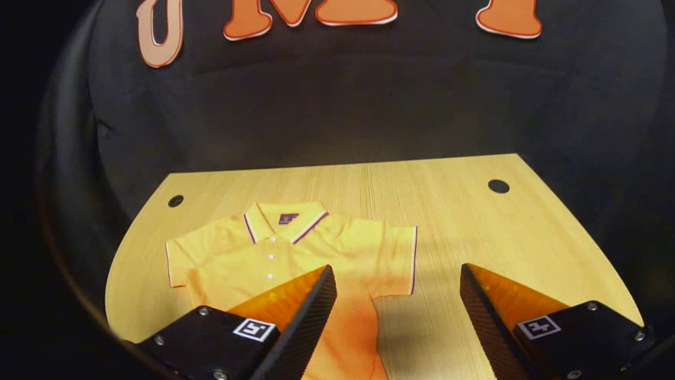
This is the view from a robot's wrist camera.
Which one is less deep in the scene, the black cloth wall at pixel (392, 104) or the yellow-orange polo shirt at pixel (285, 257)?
The yellow-orange polo shirt.
